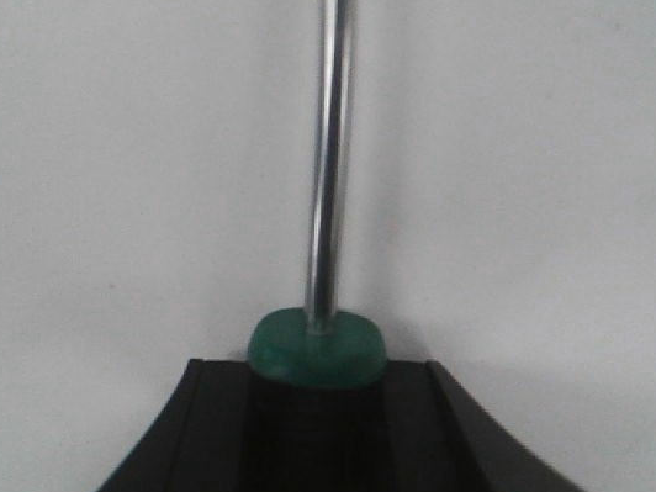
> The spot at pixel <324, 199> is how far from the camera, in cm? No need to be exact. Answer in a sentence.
Along the camera's viewing axis, the spot at pixel <324, 199> is 11cm out.
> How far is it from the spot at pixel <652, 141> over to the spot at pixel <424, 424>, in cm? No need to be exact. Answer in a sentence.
The direct distance between the spot at pixel <652, 141> and the spot at pixel <424, 424> works out to 6cm.
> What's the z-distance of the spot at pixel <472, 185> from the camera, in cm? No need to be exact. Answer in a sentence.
The z-distance from the camera to the spot at pixel <472, 185> is 11cm.
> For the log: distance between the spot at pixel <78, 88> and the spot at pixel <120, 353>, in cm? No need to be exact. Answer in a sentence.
The spot at pixel <78, 88> and the spot at pixel <120, 353> are 6cm apart.
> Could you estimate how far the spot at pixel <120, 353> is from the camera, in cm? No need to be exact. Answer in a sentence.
Along the camera's viewing axis, the spot at pixel <120, 353> is 13cm out.
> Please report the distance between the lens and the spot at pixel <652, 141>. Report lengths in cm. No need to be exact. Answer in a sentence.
The distance from the camera to the spot at pixel <652, 141> is 11cm.
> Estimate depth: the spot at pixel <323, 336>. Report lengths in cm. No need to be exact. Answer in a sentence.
From the viewpoint of this photo, the spot at pixel <323, 336> is 11cm away.
